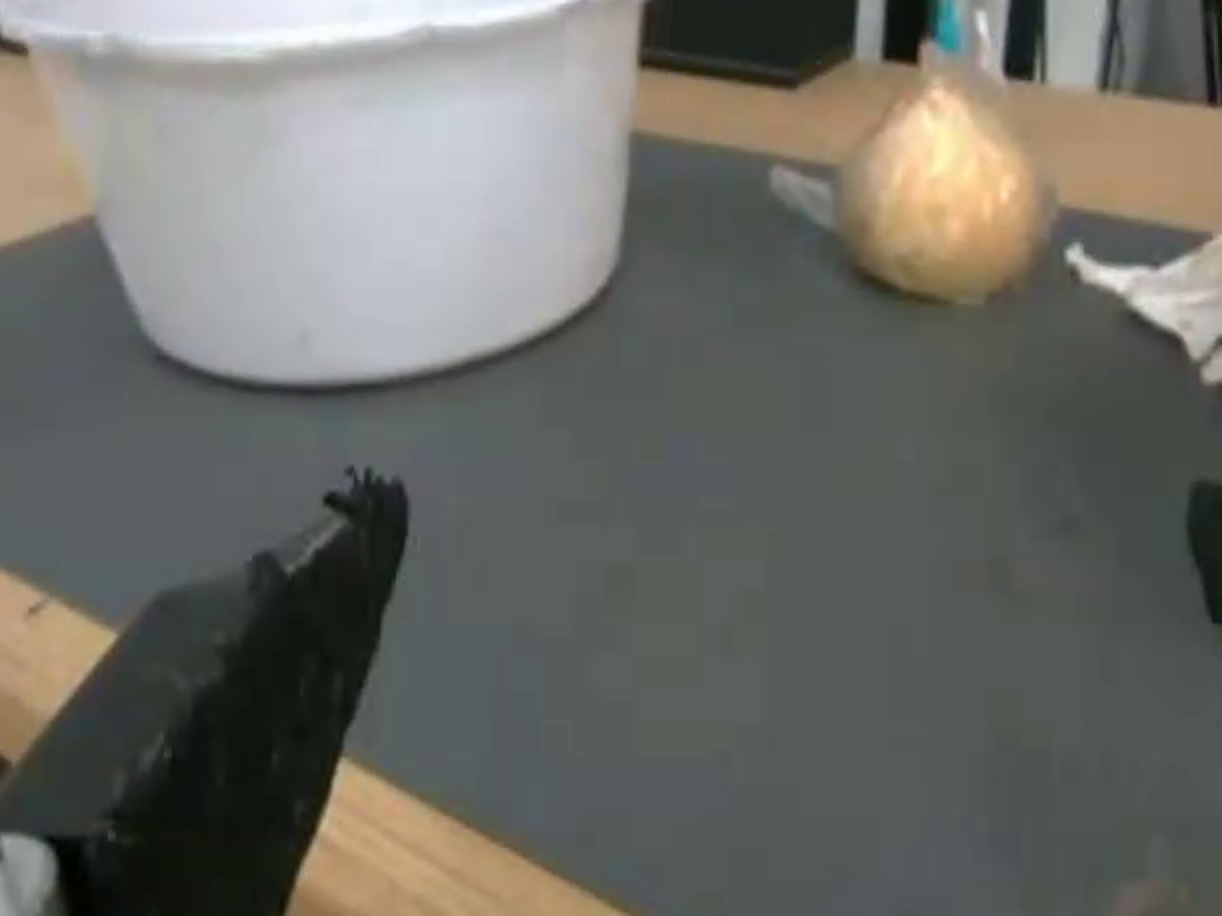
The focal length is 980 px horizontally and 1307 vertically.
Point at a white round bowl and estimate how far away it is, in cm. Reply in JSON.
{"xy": [349, 139], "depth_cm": 29.1}
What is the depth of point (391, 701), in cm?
23.2
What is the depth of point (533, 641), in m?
0.247
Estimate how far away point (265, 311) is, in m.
0.320
